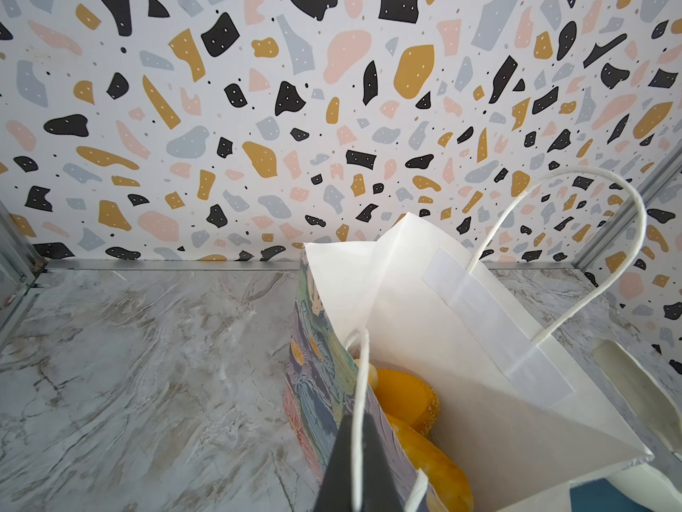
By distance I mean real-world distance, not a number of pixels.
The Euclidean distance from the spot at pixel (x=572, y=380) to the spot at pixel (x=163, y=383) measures 44 cm.
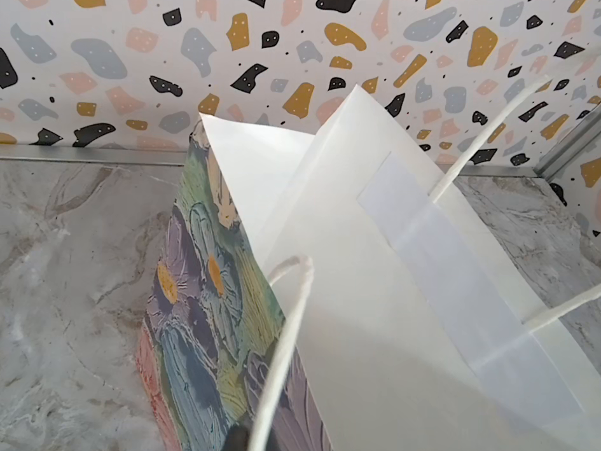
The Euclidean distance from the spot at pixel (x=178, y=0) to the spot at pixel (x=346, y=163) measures 29 cm.
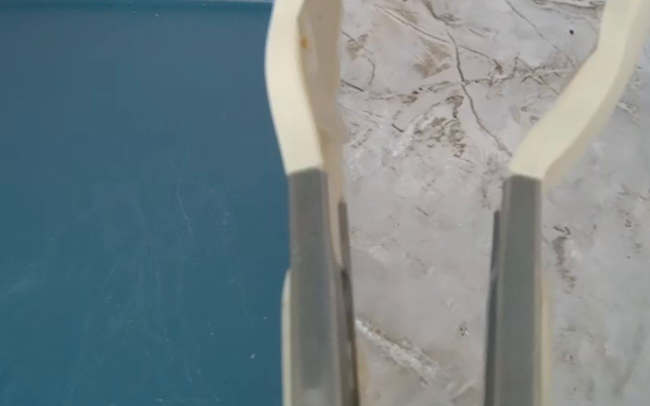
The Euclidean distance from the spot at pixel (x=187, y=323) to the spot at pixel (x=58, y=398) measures 6 cm.
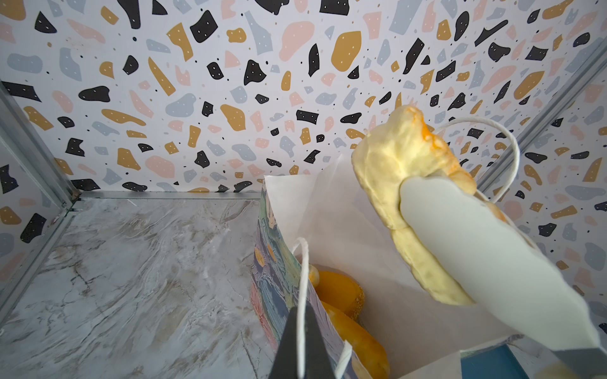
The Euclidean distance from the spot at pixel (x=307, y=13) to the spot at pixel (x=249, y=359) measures 53 cm.
